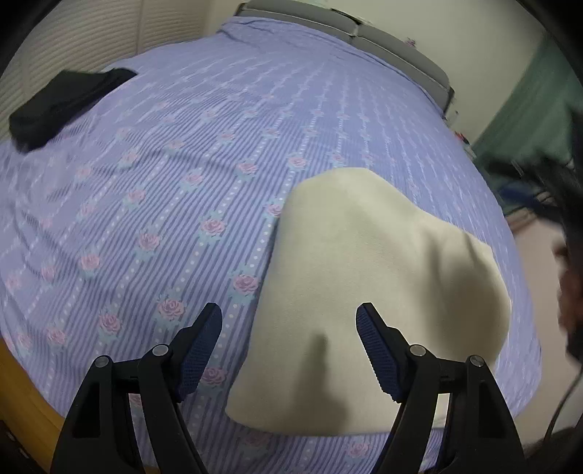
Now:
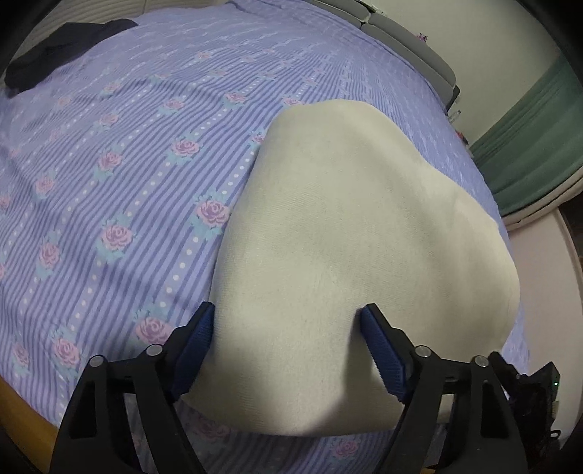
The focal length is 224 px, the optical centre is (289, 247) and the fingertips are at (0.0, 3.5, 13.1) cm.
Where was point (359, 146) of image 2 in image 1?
[359, 219]
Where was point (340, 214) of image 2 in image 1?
[346, 281]
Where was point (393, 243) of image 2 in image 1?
[385, 296]
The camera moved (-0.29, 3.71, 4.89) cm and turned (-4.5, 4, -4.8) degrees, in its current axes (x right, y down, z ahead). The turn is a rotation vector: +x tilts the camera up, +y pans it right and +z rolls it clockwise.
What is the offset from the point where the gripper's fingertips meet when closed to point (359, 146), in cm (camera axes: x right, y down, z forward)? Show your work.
Same point in image 1: (359, 219)
Lens distortion: too large to triangulate
Depth ≈ 13.8 cm
Right of the camera ≈ 4.8 cm
Down from the camera ≈ -7.0 cm
Offset = (right, down, depth) − fingertips = (4.8, -7.0, 13.8) − (0.0, 3.5, 13.1) = (4.8, -10.5, 0.7) cm
If I closed now, would that point be between the fingertips? no
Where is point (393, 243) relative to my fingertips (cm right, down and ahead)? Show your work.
Same point in image 1: (385, 296)
Lens distortion: too large to triangulate
Depth ≈ 12.9 cm
Right of the camera ≈ 6.5 cm
Down from the camera ≈ -0.2 cm
Offset = (right, down, depth) − fingertips = (6.5, -0.2, 12.9) − (0.0, 3.5, 13.1) = (6.5, -3.7, -0.2) cm
If I closed now, would that point be between the fingertips? no
